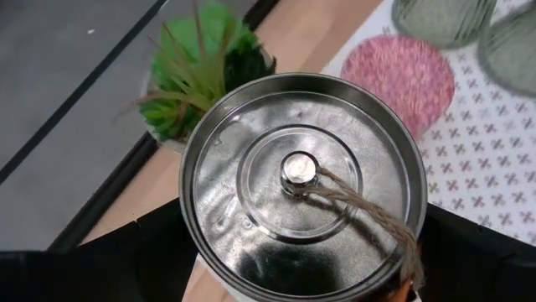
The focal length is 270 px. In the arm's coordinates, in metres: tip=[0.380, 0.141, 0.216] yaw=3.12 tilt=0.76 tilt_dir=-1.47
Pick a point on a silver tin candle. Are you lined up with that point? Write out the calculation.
Silver tin candle: pixel (304, 182)
Spot straight below the gripper: (295, 201)
Error right in the image ≈ 0.003 m
Error up in the image ≈ -0.002 m
Image right, in the arm's axes = (cos(yaw), sin(yaw)) = (cos(3.12), sin(3.12)) = (-1.000, 0.022)
Image up, in the arm's axes = (-sin(yaw), cos(yaw)) = (-0.022, -1.000)
Move = error right × image right + error up × image up = 0.003 × (-1.000, 0.022) + (-0.002) × (-0.022, -1.000) = (-0.003, 0.002) m
Goal = tip + move = (0.380, 0.141) + (-0.003, 0.002) = (0.377, 0.143) m
Distance to move = √((-0.003)² + 0.002²) = 0.004 m
Lined up (within 0.02 m)? 0.004 < 0.02, so yes
